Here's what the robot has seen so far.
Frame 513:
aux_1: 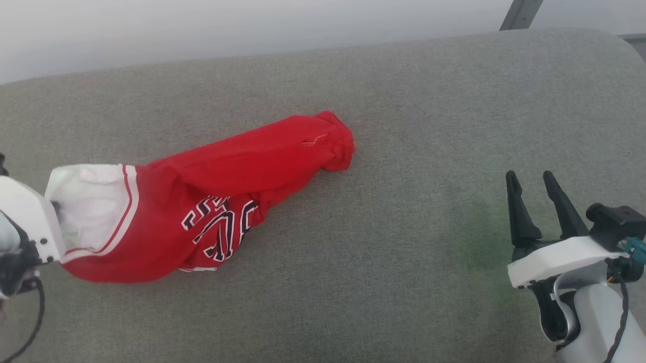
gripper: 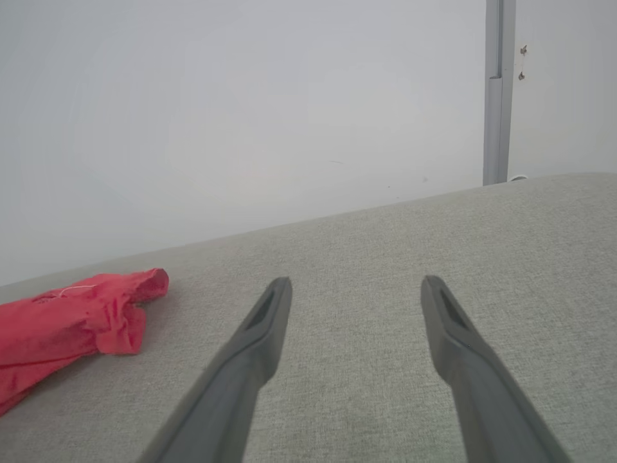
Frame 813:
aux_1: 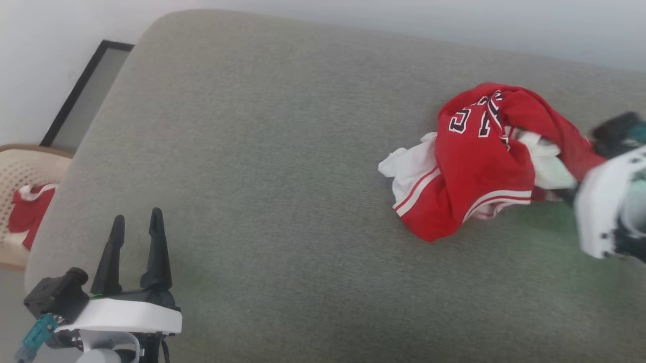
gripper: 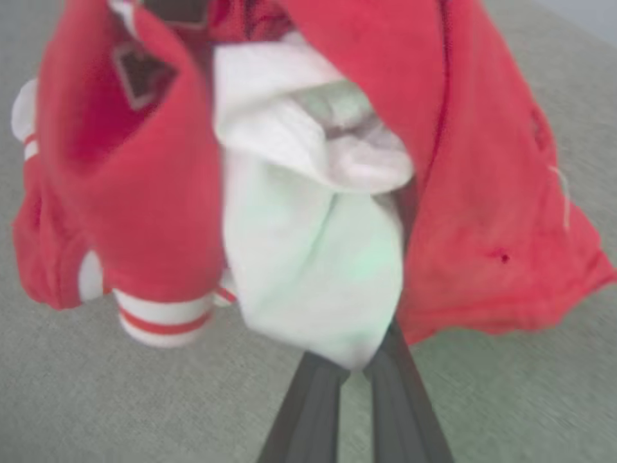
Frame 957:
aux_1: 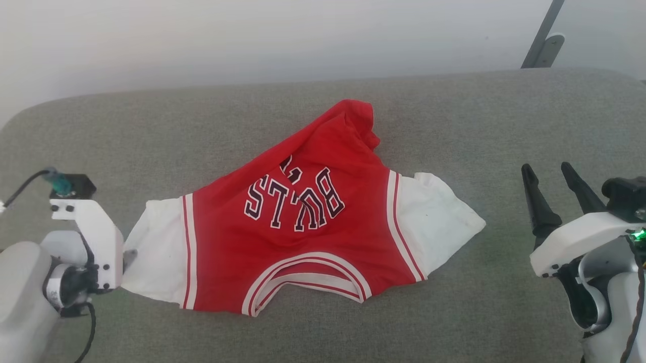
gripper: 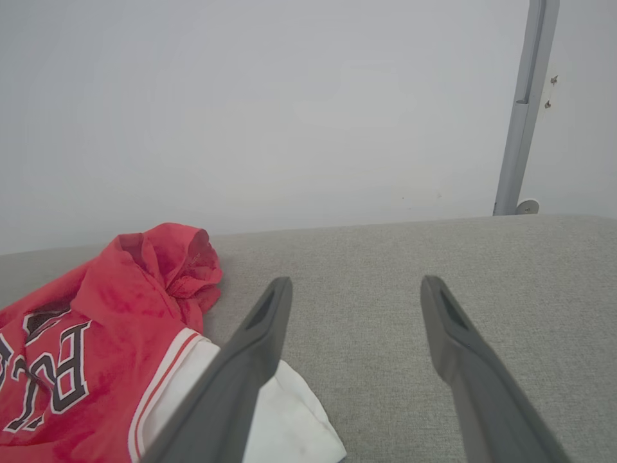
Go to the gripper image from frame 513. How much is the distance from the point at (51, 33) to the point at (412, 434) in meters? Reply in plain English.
They're about 0.657 metres apart.
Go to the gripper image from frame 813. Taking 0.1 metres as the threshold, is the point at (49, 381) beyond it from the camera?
Yes.
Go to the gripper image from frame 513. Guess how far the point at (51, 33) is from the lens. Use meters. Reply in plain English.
The point at (51, 33) sits about 0.484 metres away.
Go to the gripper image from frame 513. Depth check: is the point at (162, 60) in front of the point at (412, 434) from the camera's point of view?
No.
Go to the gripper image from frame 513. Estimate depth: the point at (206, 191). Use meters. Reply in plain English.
I'd say 0.594 metres.
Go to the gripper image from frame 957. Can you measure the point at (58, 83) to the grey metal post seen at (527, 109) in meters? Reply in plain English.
Around 0.781 metres.
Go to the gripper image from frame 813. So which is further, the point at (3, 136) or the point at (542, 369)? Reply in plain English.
The point at (3, 136) sits farther back.
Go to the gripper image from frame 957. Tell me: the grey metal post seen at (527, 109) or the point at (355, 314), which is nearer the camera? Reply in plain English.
Pretty sure it's the point at (355, 314).
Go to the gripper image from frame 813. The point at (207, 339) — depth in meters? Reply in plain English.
Its depth is about 0.178 metres.
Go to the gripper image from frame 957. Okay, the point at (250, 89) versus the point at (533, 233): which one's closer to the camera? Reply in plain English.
The point at (533, 233) is nearer.
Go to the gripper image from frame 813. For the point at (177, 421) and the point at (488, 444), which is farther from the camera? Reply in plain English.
It's the point at (177, 421).
